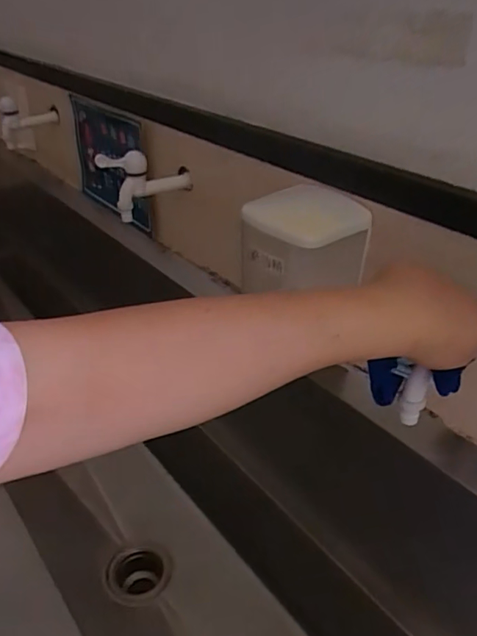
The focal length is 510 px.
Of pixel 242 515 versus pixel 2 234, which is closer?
pixel 242 515

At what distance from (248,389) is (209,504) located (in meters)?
0.657

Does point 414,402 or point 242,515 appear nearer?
point 414,402

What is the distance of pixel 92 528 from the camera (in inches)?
36.21

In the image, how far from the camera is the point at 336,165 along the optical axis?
54.4 cm

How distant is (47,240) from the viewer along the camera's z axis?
157.3cm

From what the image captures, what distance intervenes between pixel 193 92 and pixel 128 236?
1.115ft

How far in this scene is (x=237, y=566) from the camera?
839 millimetres

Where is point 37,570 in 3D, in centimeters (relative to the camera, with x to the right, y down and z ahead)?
(-25.1, 31.5, 63.4)

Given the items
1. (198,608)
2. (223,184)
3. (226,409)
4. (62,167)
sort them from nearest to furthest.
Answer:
1. (226,409)
2. (223,184)
3. (198,608)
4. (62,167)

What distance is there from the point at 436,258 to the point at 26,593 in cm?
59.9

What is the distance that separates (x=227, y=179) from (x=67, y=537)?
2.235 feet

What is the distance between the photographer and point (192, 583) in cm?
84.1

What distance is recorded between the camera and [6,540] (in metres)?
0.654

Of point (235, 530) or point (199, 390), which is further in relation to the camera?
point (235, 530)

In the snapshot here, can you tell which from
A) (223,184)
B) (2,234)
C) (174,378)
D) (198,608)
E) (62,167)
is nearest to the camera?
(174,378)

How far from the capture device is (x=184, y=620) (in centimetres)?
80.8

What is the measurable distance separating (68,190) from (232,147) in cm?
58.4

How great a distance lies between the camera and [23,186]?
1.532 m

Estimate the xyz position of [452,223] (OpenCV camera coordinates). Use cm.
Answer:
(19.4, -8.5, 46.2)

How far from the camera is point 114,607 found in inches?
32.71

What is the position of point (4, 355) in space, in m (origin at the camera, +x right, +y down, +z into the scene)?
(-0.119, 0.019, 0.259)

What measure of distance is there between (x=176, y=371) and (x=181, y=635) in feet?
2.271
